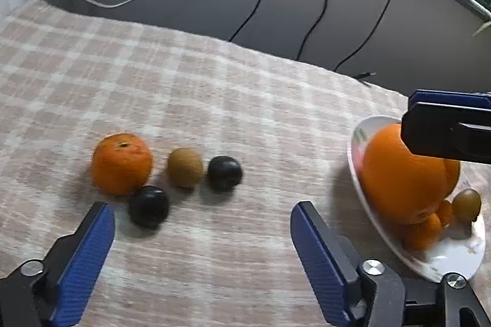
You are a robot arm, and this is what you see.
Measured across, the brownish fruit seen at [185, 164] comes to 0.9 in.
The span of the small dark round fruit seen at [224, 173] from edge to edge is 0.9 in.
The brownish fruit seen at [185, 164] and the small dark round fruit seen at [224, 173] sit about 1.0 in from each other.
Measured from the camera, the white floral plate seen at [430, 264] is 6.8 in away.
